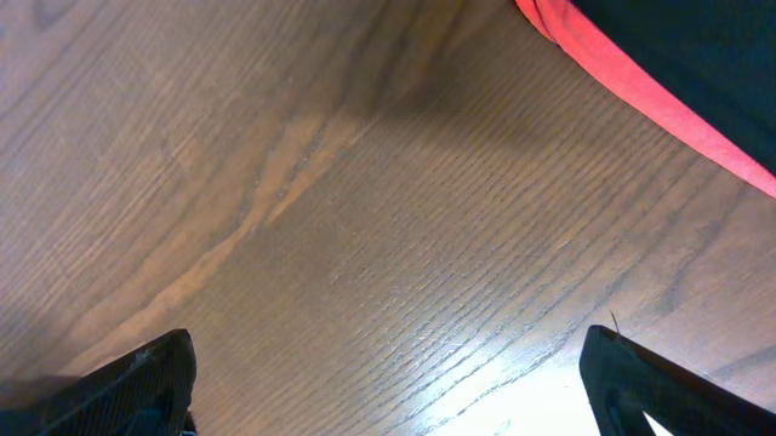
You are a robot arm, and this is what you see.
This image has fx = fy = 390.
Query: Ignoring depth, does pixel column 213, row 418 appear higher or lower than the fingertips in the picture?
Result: lower
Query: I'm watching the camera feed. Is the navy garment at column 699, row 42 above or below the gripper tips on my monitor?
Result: above
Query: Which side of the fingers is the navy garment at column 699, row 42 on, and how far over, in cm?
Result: right by 14.9 cm
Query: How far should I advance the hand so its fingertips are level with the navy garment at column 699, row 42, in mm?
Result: approximately 132 mm
